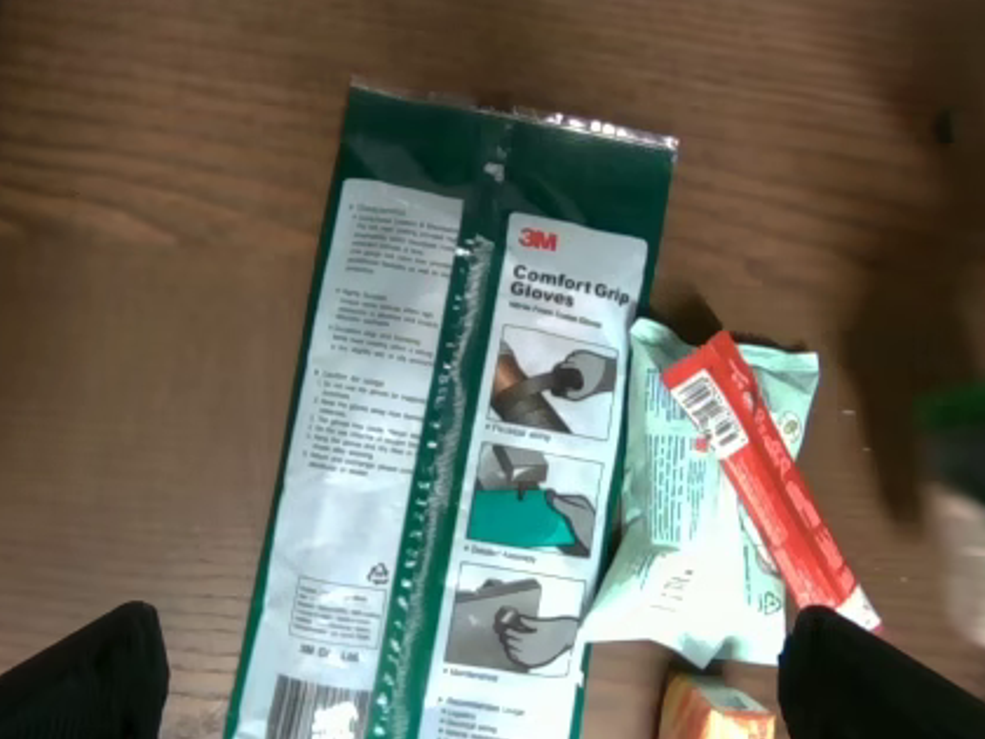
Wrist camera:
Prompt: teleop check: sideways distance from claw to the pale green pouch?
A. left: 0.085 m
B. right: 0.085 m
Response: B

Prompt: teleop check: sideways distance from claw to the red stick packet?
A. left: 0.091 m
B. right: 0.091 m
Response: B

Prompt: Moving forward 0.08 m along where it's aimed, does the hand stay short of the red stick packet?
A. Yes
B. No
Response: A

